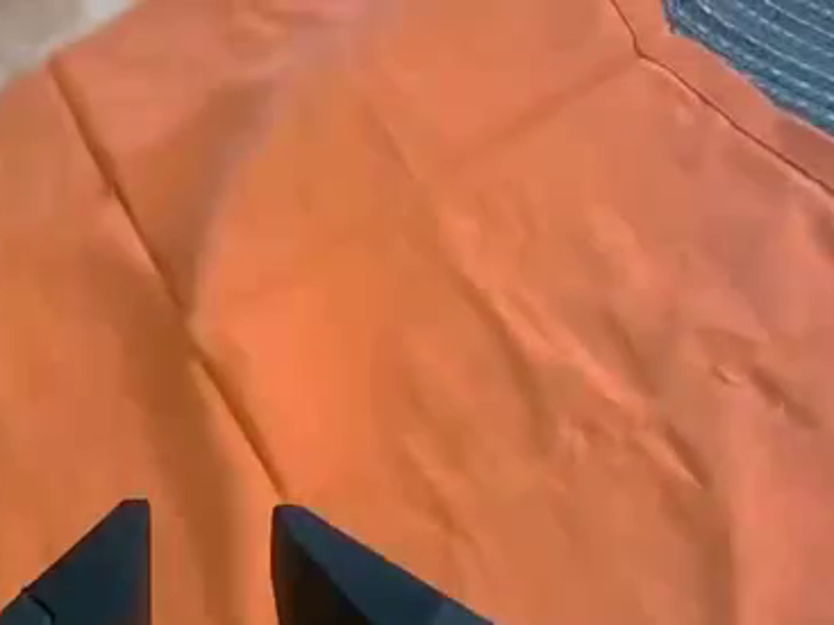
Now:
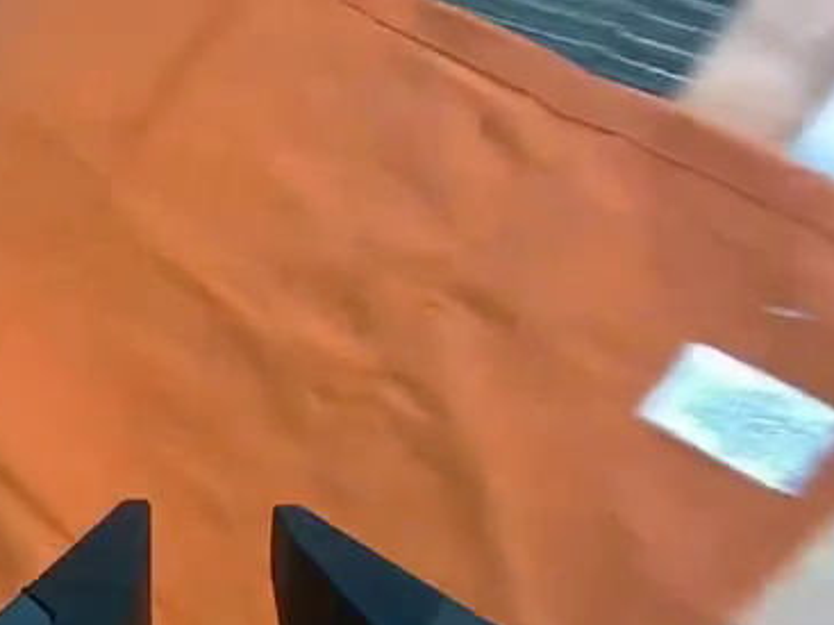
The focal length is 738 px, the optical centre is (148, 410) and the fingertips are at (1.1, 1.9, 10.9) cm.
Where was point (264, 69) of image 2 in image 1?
[609, 142]
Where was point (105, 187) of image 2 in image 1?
[423, 195]
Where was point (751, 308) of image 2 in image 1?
out of view
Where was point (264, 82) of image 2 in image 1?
[606, 153]
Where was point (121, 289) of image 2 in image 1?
[407, 286]
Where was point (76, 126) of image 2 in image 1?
[410, 138]
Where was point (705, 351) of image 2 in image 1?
out of view
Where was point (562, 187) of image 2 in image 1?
out of view
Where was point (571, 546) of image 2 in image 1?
out of view
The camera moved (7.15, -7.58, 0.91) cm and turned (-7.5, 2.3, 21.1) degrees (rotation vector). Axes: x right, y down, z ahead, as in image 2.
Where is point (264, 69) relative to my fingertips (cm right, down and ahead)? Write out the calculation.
Same point in image 1: (609, 142)
Lens distortion: small
Corrected for the turn = (609, 142) rotated by (7.5, -2.3, -21.1) degrees = (451, -119)
Shift in y = -119 - 69 = -188 px
Pixels from centre = -119 - 410 = -529 px
Depth = (focal length * move down - pixels from centre * move ahead) / shift = (738 * (-7.58) - (-529) * 0.91) / (-188) = (-5594.04 - (-481.39)) / (-188) = -5112.65 / (-188) = 27.2 cm
Right of the camera = (x - centre x) * depth / focal length = (264 - 148) * 27.2 / 738 = 4.3 cm
Down from the camera = (y - centre y) * depth / focal length = (69 - 410) * 27.2 / 738 = -12.6 cm
Offset = (right, down, depth) - fingertips = (4.3, -12.6, 27.2) - (1.1, 1.9, 10.9) = (3.2, -14.5, 16.3) cm
Is that point where the fingertips would close? no
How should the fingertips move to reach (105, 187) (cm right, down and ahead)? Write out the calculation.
Same point in image 1: (423, 195)
Lens distortion: small
Corrected for the turn = (423, 195) rotated by (7.5, -2.3, -21.1) degrees = (287, 6)
Shift in x = 287 - 105 = 182 px
Pixels from centre = 287 - 148 = 139 px
Depth = (focal length * move right - pixels from centre * move ahead) / shift = (738 * 7.15 - 139 * 0.91) / 182 = (5276.7 - 126.49) / 182 = 5150.21 / 182 = 28.3 cm
Right of the camera = (x - centre x) * depth / focal length = (105 - 148) * 28.3 / 738 = -1.6 cm
Down from the camera = (y - centre y) * depth / focal length = (187 - 410) * 28.3 / 738 = -8.6 cm
Offset = (right, down, depth) - fingertips = (-1.6, -8.6, 28.3) - (1.1, 1.9, 10.9) = (-2.7, -10.5, 17.4) cm
Is that point where the fingertips would close? no
